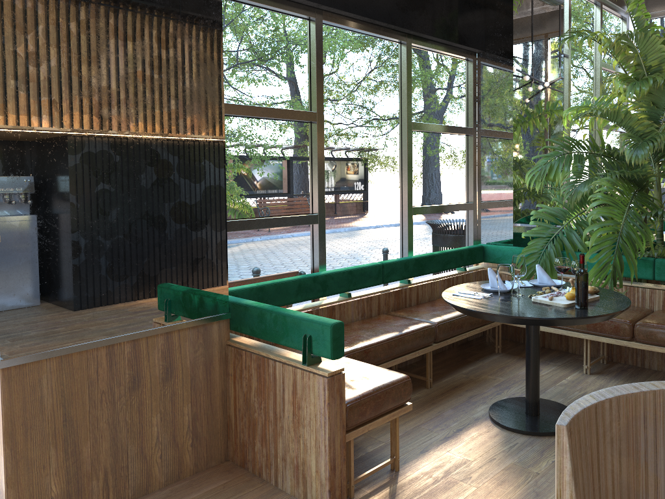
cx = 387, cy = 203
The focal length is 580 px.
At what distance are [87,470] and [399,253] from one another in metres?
2.72

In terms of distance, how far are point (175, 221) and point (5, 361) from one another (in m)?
0.88

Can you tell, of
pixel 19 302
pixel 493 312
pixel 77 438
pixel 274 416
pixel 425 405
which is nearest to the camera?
pixel 19 302

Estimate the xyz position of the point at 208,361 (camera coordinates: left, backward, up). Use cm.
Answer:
(91, -293, -80)

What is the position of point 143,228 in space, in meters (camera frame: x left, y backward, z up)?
(1.13, -2.67, -0.12)

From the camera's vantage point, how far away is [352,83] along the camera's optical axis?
427 centimetres

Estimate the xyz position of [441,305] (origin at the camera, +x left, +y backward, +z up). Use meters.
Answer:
(-0.43, -4.49, -0.80)

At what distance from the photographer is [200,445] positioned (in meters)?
2.91

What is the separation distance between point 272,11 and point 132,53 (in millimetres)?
1306

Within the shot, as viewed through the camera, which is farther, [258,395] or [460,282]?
[460,282]

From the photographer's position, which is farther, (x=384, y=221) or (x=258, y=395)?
(x=384, y=221)

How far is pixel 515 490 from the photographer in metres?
2.71

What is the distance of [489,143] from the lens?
5.35 metres

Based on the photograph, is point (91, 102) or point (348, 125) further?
point (348, 125)

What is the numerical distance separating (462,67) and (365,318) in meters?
2.54

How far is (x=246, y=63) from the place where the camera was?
358 centimetres

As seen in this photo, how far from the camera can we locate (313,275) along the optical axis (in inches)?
149

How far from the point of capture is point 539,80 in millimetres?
5545

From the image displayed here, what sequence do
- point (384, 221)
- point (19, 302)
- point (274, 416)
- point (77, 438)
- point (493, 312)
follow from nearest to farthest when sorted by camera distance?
point (19, 302), point (77, 438), point (274, 416), point (493, 312), point (384, 221)

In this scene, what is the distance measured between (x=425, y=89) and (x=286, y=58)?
1.50 meters

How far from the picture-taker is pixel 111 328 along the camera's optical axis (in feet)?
8.43

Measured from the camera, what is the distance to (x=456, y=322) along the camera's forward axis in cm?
415

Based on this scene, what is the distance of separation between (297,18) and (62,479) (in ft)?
9.54
